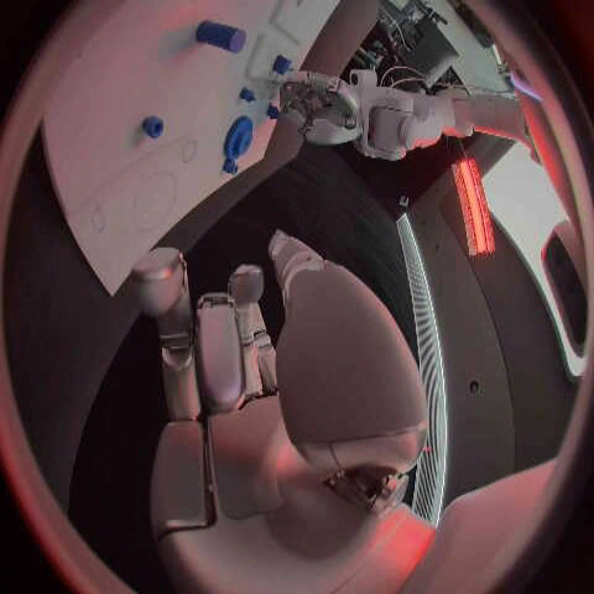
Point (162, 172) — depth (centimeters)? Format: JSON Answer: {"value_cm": 12.7}
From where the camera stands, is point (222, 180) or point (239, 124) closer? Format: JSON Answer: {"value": "point (239, 124)"}
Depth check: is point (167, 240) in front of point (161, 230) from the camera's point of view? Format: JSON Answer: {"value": false}
